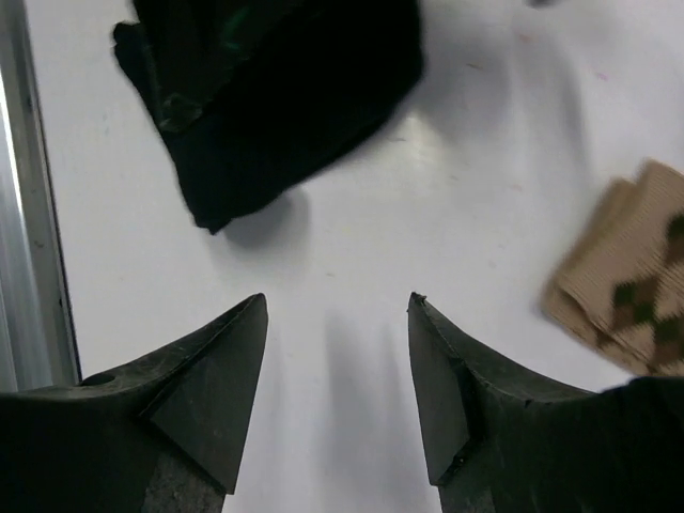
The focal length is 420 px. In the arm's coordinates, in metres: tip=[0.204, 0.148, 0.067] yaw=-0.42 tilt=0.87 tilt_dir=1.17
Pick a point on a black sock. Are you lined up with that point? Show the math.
Black sock: pixel (267, 96)
Spot straight below the gripper: (345, 291)
Gap right in the picture: about -0.037 m
Gap up in the picture: about 0.095 m
Picture right, in the arm's axes = (cos(yaw), sin(yaw)) = (cos(-0.42), sin(-0.42)) = (0.913, -0.408)
Picture up, in the arm's axes = (-sin(yaw), cos(yaw)) = (0.408, 0.913)
Move = gap right * picture right + gap up * picture up = -0.037 * (0.913, -0.408) + 0.095 * (0.408, 0.913) = (0.005, 0.102) m
New position = tip + move = (0.204, 0.148) + (0.005, 0.102) = (0.209, 0.250) m
Length of the move = sqrt(0.005^2 + 0.102^2) = 0.102 m
Lined up (within 0.02 m)? 0.102 >= 0.02, so no
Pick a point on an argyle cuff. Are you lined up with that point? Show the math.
Argyle cuff: pixel (631, 299)
Spot straight below the gripper: (345, 291)
Gap right in the picture: about 0.134 m
Gap up in the picture: about -0.004 m
Picture right, in the arm's axes = (cos(yaw), sin(yaw)) = (cos(-0.42), sin(-0.42)) = (0.913, -0.408)
Picture up, in the arm's axes = (-sin(yaw), cos(yaw)) = (0.408, 0.913)
Move = gap right * picture right + gap up * picture up = 0.134 * (0.913, -0.408) + (-0.004) * (0.408, 0.913) = (0.121, -0.058) m
New position = tip + move = (0.204, 0.148) + (0.121, -0.058) = (0.325, 0.090) m
Length of the move = sqrt(0.121^2 + (-0.058)^2) = 0.134 m
Lined up (within 0.02 m)? 0.134 >= 0.02, so no
